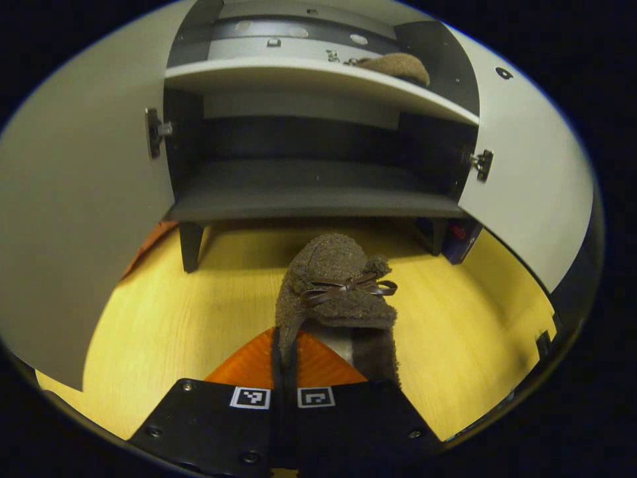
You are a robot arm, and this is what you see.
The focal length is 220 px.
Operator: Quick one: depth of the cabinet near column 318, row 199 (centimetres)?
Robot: About 25.6 cm from the camera.
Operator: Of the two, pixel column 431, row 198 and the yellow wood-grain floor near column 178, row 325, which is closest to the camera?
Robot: I'd say the yellow wood-grain floor near column 178, row 325.
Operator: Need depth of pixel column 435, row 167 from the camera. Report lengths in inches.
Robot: Estimated at 14.9 in.
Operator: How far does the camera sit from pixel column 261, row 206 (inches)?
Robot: Maybe 8.8 in.
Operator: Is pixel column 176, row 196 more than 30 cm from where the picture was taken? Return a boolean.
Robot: False
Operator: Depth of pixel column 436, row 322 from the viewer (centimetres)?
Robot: Depth: 25.3 cm.
